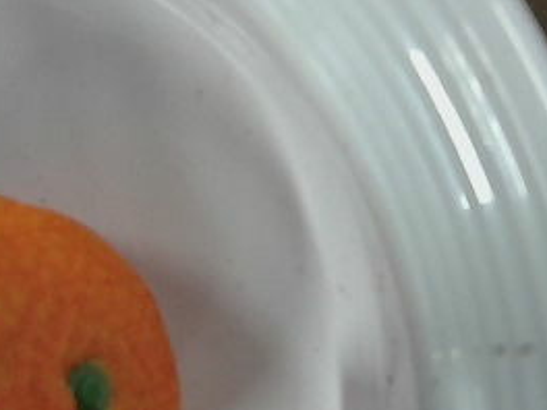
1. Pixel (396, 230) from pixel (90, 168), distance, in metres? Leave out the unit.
0.071
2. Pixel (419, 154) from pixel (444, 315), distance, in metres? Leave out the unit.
0.022
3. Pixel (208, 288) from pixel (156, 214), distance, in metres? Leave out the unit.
0.016
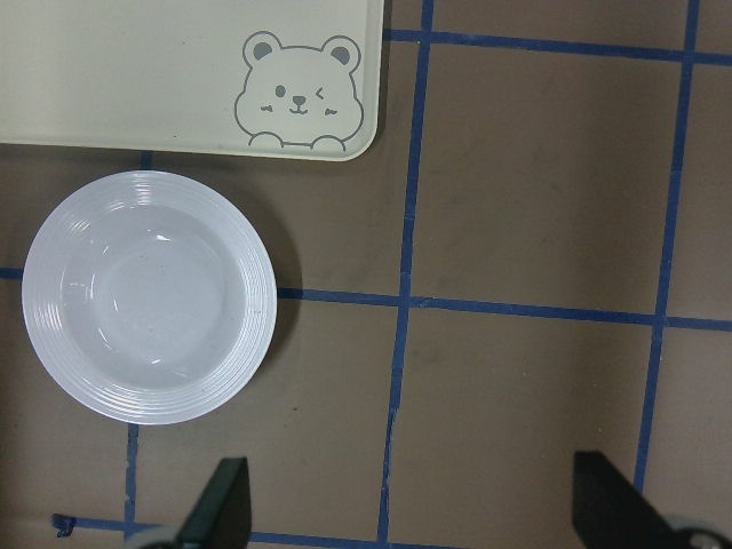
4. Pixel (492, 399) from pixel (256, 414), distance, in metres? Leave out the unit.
0.223
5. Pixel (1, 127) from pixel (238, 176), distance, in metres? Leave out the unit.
0.221
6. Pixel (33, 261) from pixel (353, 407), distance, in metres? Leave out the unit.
0.312
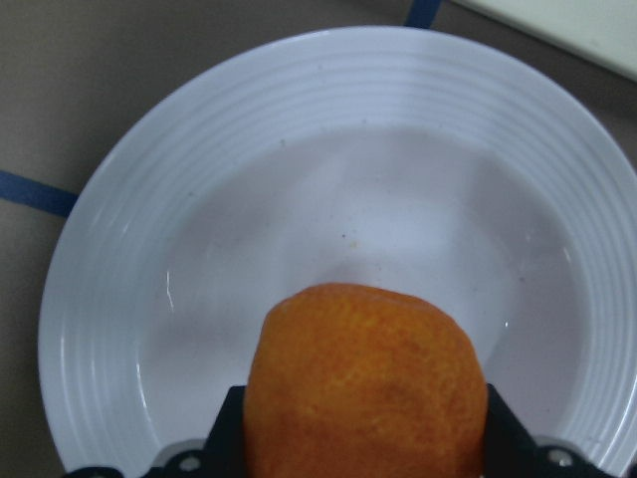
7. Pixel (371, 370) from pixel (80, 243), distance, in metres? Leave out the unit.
0.097
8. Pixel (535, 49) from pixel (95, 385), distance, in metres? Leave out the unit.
0.205
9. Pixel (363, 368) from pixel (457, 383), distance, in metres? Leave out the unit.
0.027
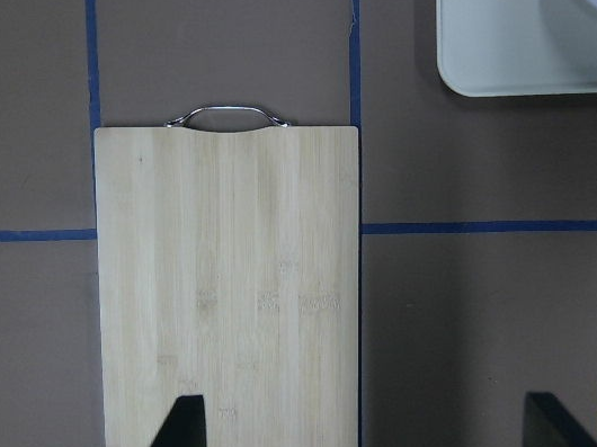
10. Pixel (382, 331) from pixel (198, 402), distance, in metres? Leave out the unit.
0.373
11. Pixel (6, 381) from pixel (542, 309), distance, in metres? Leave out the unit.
0.522
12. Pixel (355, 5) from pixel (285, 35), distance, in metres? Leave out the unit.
0.069
